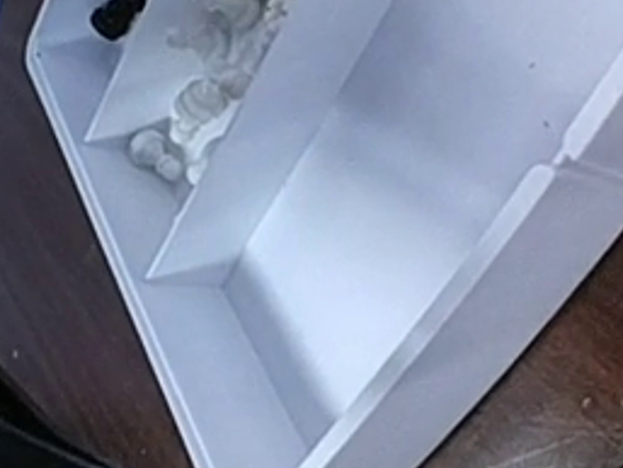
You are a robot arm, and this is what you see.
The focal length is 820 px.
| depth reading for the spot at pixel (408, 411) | 19.0 cm |
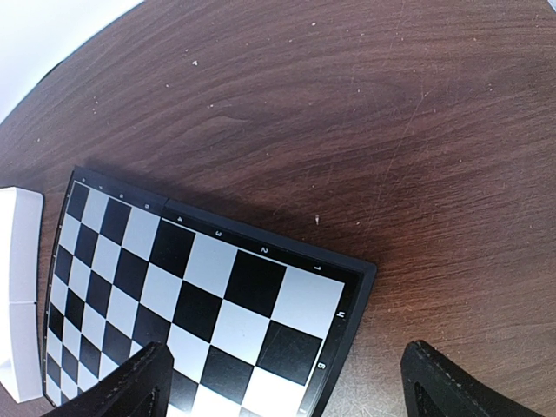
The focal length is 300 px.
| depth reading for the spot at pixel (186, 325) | 17.3 cm |
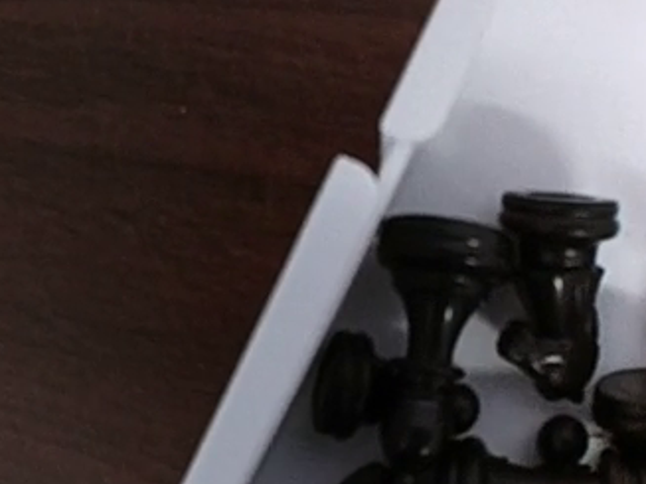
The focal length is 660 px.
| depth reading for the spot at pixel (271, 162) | 10.7 cm |
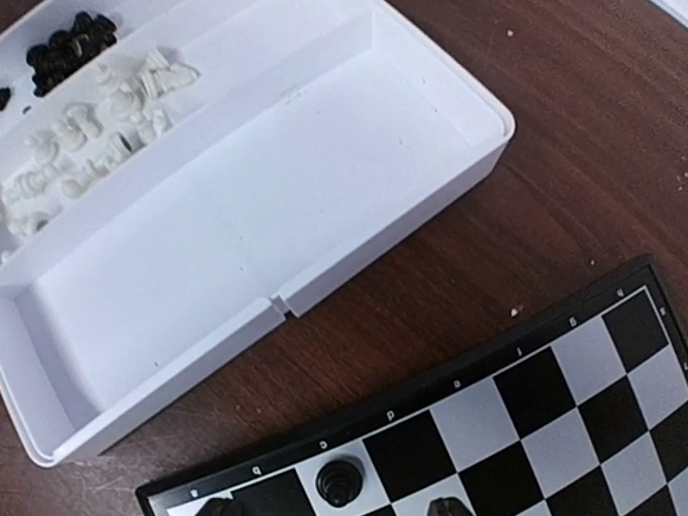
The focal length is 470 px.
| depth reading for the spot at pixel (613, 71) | 26.3 cm |
